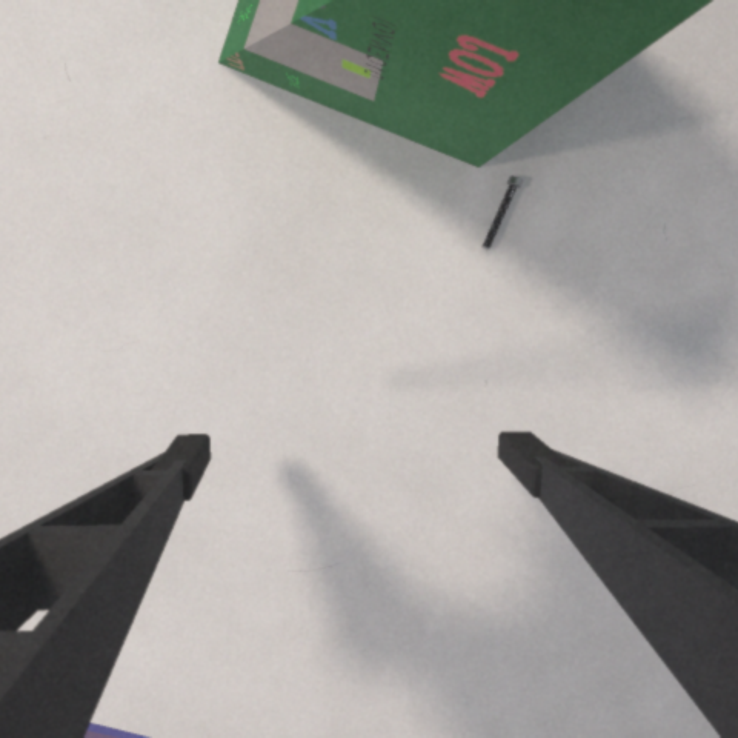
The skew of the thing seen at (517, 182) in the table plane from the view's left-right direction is 67°.
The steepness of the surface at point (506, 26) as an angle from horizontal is 90°.
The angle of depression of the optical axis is 80°.
